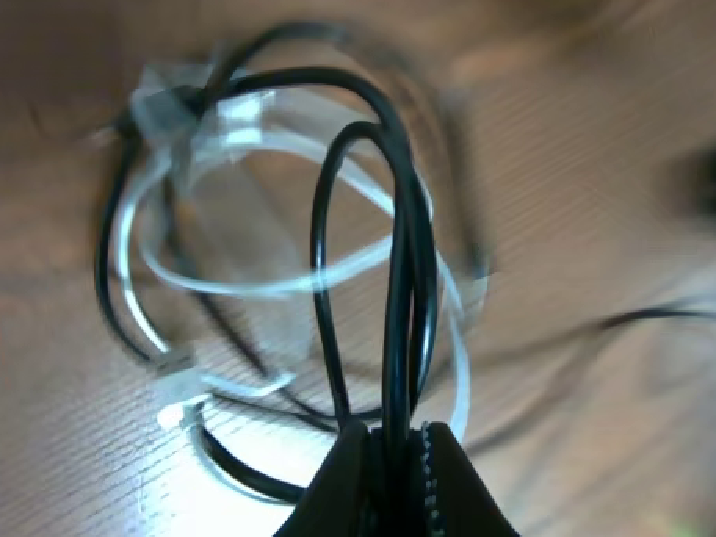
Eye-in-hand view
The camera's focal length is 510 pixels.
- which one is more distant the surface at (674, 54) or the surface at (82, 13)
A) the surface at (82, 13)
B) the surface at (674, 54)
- B)
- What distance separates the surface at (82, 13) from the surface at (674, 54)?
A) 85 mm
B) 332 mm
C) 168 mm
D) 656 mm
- B)
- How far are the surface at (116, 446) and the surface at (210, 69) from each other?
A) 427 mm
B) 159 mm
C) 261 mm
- B)
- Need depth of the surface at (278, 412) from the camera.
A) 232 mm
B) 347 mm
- A)
